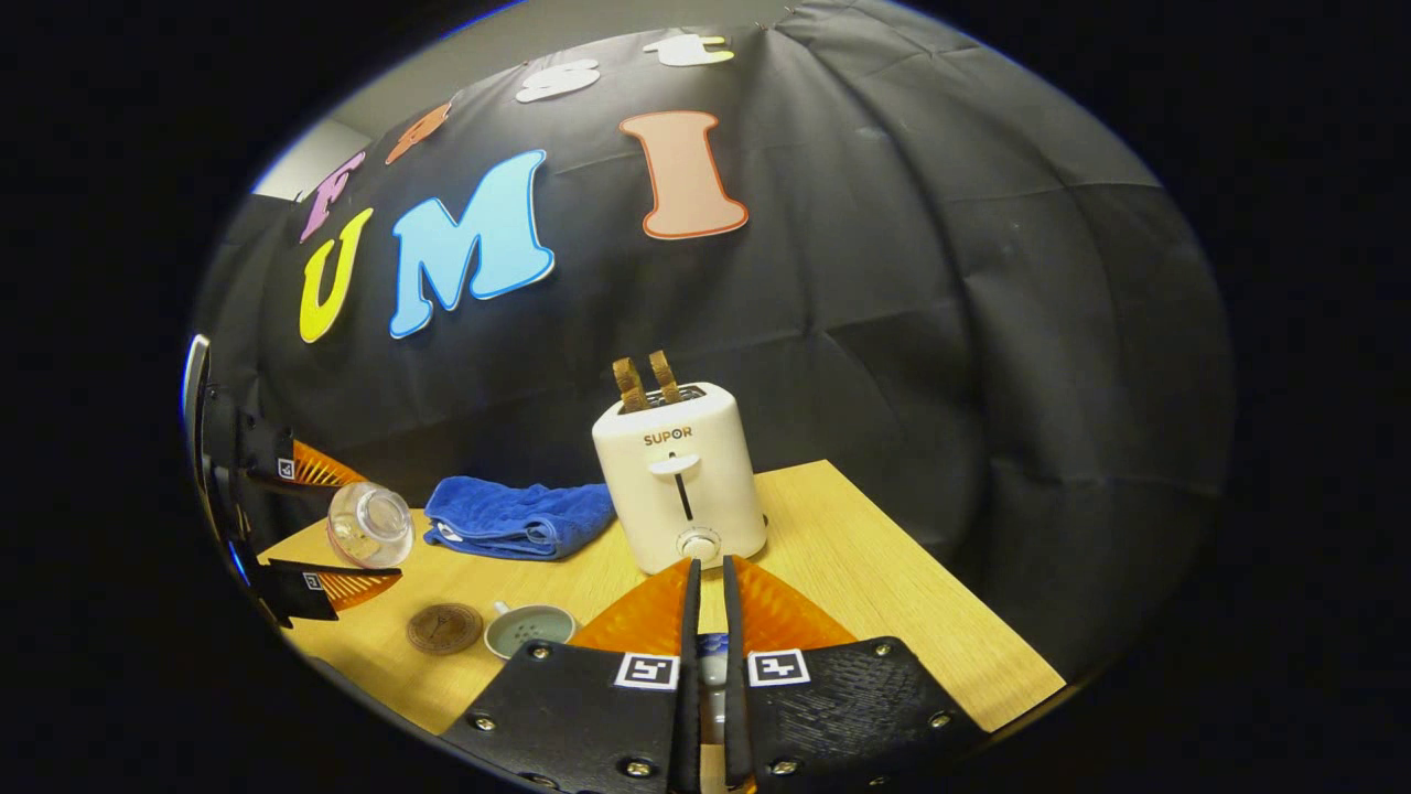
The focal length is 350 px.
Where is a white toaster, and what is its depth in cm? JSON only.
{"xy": [674, 453], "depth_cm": 24.8}
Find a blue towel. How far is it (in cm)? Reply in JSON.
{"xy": [536, 522], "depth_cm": 33.2}
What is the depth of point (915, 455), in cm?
41.4
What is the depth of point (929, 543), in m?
0.404
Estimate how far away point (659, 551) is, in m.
0.265
